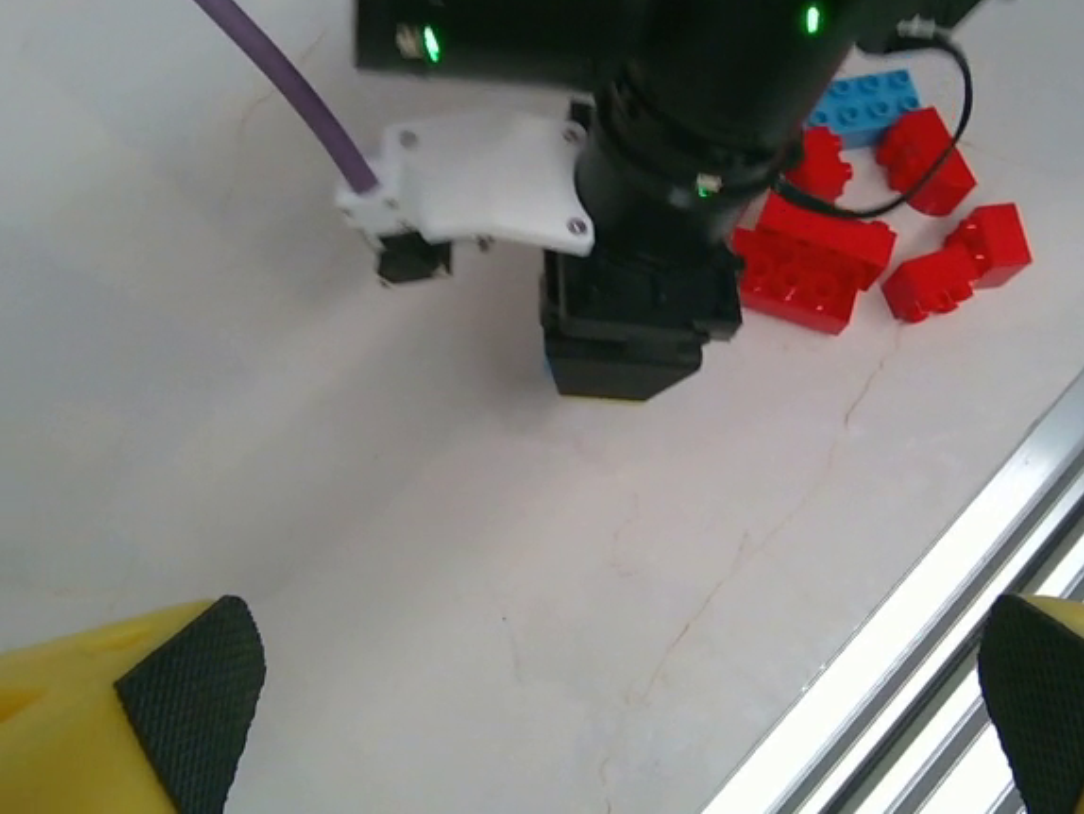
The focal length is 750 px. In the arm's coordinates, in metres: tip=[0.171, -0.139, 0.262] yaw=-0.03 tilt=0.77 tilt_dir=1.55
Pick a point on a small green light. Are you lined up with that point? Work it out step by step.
Small green light: pixel (429, 34)
Spot straight below the gripper: (624, 613)
Offset right in the picture ≈ -0.037 m
Offset up in the picture ≈ 0.115 m
Picture right, in the arm's axes = (cos(yaw), sin(yaw)) = (cos(-0.03), sin(-0.03)) = (1.000, -0.030)
Picture up, in the arm's axes = (-sin(yaw), cos(yaw)) = (0.030, 1.000)
Move = offset right × picture right + offset up × picture up = -0.037 × (1.000, -0.030) + 0.115 × (0.030, 1.000) = (-0.034, 0.116) m
Target = tip + move = (0.171, -0.139) + (-0.034, 0.116) = (0.137, -0.023) m
Distance to move = √((-0.034)² + 0.116²) = 0.121 m
Lined up (within 0.02 m)? 0.121 ≥ 0.02, so no
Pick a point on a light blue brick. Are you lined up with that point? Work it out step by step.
Light blue brick: pixel (858, 106)
Spot straight below the gripper: (624, 613)
Offset right in the picture ≈ 0.125 m
Offset up in the picture ≈ 0.245 m
Picture right, in the arm's axes = (cos(yaw), sin(yaw)) = (cos(-0.03), sin(-0.03)) = (1.000, -0.030)
Picture up, in the arm's axes = (-sin(yaw), cos(yaw)) = (0.030, 1.000)
Move = offset right × picture right + offset up × picture up = 0.125 × (1.000, -0.030) + 0.245 × (0.030, 1.000) = (0.132, 0.241) m
Target = tip + move = (0.171, -0.139) + (0.132, 0.241) = (0.303, 0.102) m
Distance to move = √(0.132² + 0.241²) = 0.275 m
Lined up (within 0.02 m)? 0.275 ≥ 0.02, so no
